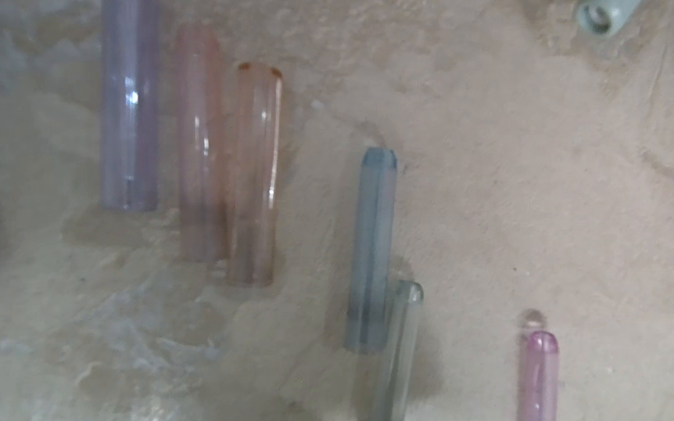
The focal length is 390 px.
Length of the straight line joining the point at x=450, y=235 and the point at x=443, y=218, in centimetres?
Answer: Roughly 0.5 centimetres.
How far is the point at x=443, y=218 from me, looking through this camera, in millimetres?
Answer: Roughly 97 millimetres.
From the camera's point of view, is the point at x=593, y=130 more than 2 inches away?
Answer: Yes.
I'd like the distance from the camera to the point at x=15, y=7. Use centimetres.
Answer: Roughly 9.3 centimetres.
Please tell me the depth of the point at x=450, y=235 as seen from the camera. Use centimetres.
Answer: Roughly 9.7 centimetres.
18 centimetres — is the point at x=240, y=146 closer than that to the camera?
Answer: Yes.
